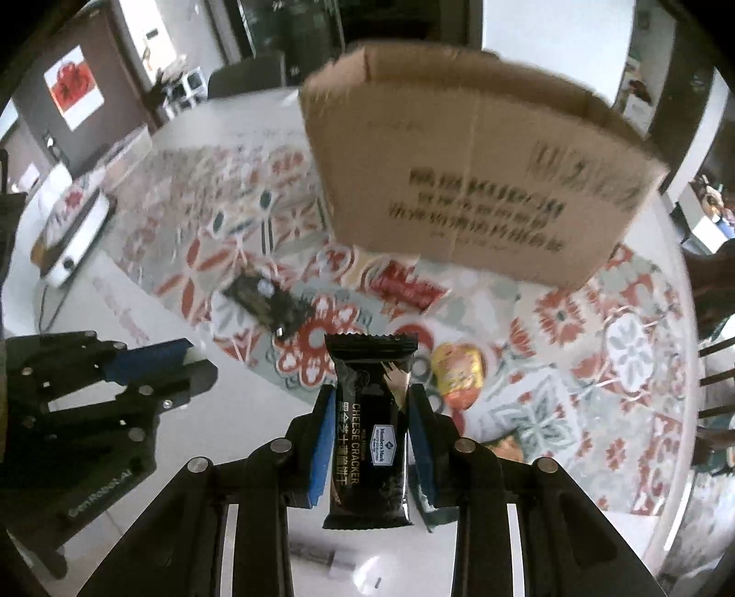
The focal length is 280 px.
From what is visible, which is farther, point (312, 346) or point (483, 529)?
point (312, 346)

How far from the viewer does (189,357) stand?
119mm

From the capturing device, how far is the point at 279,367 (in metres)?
0.213

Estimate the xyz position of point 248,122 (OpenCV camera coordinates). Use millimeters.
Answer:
(-259, -407, 450)

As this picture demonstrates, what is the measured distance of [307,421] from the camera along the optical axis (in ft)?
0.286

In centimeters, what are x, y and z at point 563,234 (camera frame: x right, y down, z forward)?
(13.3, -5.7, 15.9)

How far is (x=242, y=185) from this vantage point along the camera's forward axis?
0.331 metres

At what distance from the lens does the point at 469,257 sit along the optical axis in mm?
219

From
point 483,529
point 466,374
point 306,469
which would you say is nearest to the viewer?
point 483,529

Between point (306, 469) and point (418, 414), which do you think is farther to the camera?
point (418, 414)

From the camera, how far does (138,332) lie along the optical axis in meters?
0.245

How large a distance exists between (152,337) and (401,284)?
0.878 feet

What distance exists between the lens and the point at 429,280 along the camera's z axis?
233 millimetres

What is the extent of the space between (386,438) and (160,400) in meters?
0.091

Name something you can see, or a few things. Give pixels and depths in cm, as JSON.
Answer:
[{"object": "open cardboard box", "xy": [478, 184], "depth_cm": 15.1}, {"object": "glossy black cheese cracker packet", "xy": [370, 427], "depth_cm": 10.2}]

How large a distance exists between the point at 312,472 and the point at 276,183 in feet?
1.144

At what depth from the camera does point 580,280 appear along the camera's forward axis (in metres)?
0.193

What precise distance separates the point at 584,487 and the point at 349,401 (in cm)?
20.3
